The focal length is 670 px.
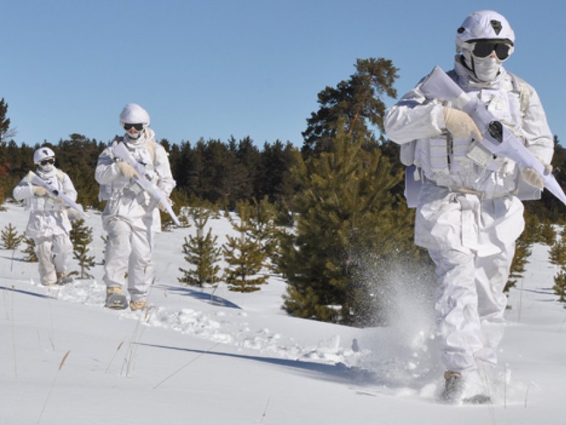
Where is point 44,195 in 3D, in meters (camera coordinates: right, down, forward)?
(-4.11, -0.29, 11.66)

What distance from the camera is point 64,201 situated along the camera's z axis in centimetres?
1177

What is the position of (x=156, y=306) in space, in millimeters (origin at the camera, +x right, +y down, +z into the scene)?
(-1556, 1159, 8311)

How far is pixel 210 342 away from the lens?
559 cm

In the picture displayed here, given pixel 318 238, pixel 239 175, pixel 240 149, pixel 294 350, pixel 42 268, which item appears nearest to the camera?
pixel 294 350

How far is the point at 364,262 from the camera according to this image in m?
8.78

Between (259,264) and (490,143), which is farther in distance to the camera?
(259,264)

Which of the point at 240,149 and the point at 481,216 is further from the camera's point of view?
the point at 240,149

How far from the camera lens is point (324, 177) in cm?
933

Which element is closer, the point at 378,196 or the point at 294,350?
the point at 294,350

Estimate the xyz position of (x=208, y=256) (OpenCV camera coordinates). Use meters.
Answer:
(-1.69, 1.00, 15.16)

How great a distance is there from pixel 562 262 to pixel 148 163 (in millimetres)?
16242

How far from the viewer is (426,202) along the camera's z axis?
4.15 meters

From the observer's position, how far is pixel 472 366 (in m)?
3.60

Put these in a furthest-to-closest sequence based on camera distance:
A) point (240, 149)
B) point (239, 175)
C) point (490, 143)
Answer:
1. point (240, 149)
2. point (239, 175)
3. point (490, 143)

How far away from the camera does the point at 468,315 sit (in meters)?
3.74

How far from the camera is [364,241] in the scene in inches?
342

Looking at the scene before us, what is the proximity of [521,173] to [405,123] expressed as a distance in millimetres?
773

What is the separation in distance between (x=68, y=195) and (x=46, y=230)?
0.75m

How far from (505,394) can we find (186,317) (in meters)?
4.69

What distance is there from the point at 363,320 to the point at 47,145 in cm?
5323

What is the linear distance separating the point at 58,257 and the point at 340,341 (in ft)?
22.9

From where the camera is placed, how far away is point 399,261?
29.1 ft
